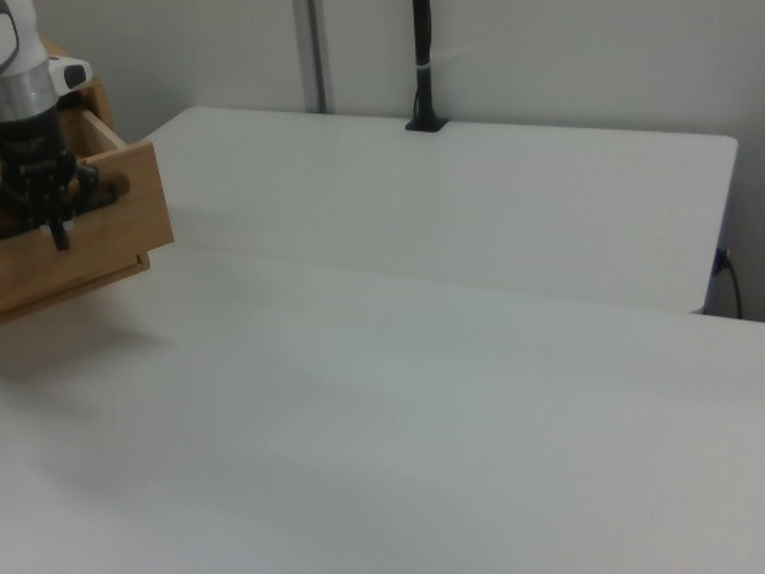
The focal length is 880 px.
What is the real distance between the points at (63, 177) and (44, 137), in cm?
6.2
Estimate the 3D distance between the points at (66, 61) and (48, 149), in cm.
9.9
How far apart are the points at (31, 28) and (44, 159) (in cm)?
14.0
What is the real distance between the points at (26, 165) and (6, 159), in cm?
2.4
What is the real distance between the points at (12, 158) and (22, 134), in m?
0.033
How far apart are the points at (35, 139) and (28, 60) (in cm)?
8.5
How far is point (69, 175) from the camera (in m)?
1.017
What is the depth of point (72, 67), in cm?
97.9
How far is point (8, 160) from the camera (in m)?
0.977
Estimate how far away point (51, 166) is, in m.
1.007
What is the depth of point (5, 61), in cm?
85.8
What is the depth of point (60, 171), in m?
1.012
